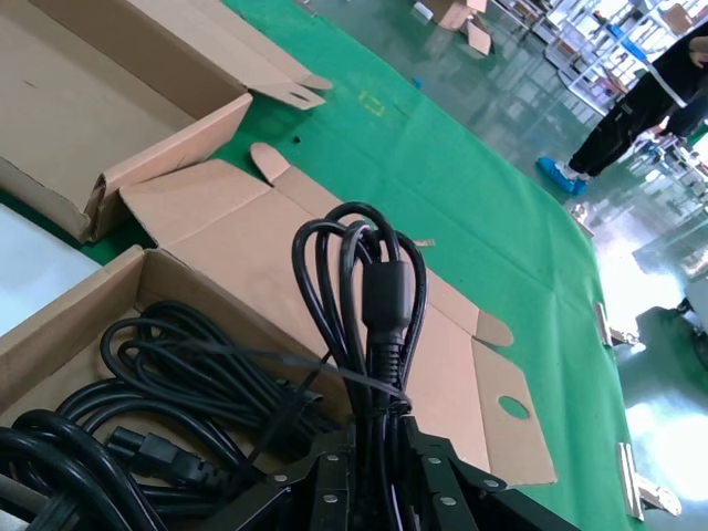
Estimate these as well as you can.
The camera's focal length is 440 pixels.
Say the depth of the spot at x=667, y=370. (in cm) About 260.6 cm.
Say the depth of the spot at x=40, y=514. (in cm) About 15.7 cm.
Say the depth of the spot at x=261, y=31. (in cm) About 55.3 cm.
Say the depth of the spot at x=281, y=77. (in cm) About 49.7 cm.
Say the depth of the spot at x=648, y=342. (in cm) About 268.9 cm.
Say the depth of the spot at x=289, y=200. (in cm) About 38.6 cm.
